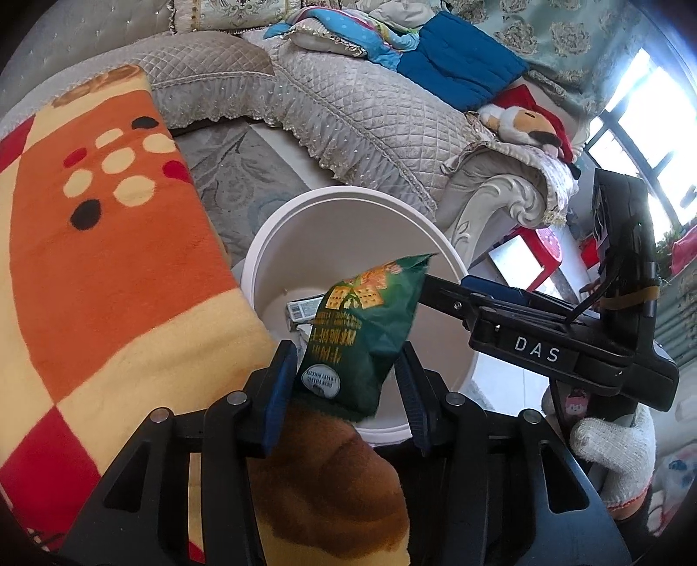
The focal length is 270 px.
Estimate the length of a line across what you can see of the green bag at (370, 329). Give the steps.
Real size ≈ 3.8 cm
Endpoints: (318, 308), (403, 343)
Apparent size = √((403 − 318)² + (343 − 308)²) = 92 px
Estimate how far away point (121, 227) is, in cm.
12.3
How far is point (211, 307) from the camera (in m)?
0.126
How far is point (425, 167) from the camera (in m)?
0.564
